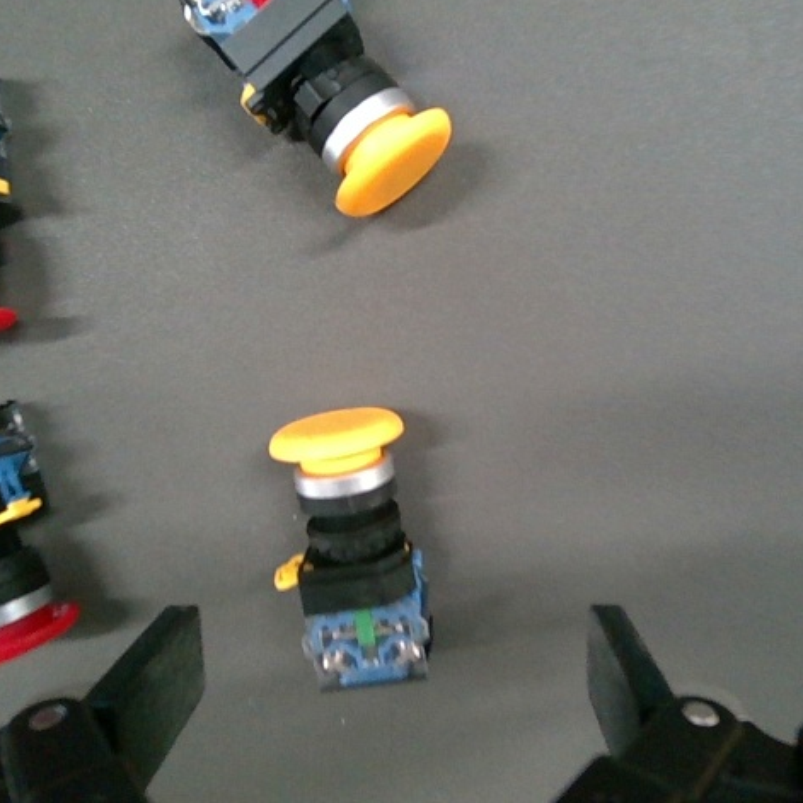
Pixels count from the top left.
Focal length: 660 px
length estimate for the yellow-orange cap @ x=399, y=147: 37 millimetres.
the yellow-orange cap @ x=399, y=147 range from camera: 168 millimetres.
